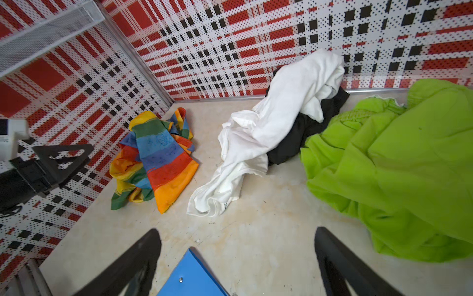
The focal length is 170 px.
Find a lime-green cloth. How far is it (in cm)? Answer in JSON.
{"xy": [397, 167], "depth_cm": 20.8}
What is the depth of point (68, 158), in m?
0.383
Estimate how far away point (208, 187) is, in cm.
42.3
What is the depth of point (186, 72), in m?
0.729
